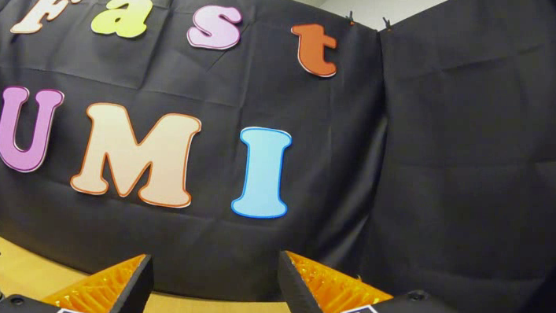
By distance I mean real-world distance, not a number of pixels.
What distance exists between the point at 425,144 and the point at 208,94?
0.794m

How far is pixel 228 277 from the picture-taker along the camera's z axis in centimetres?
69.9

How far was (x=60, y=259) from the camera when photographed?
1.665 feet

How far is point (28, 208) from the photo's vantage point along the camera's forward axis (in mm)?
470

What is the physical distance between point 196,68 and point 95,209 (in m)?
0.613

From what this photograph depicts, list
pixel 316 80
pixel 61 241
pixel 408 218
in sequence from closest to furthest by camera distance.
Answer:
pixel 61 241, pixel 408 218, pixel 316 80

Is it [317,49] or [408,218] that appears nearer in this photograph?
[408,218]

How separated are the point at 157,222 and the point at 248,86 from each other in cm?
57.4

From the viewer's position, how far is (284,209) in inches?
30.93

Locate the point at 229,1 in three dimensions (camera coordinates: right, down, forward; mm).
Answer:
(-165, -745, 866)

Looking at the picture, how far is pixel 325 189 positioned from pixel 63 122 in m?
0.893

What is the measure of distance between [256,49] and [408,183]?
2.599ft

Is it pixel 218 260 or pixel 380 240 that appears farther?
pixel 380 240

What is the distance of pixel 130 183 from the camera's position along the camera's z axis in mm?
623

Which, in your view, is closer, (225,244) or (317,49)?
(225,244)

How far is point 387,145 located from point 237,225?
689 millimetres

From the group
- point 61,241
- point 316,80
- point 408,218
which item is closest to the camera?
point 61,241

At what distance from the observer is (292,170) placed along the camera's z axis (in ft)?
2.696

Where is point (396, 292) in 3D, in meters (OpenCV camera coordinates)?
(0.457, 0.534, 0.701)

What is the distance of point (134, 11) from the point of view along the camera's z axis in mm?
708

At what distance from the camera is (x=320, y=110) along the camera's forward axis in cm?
90.4

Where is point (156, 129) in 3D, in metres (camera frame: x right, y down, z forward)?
(-0.358, -0.091, 0.676)

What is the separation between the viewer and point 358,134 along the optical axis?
0.937m
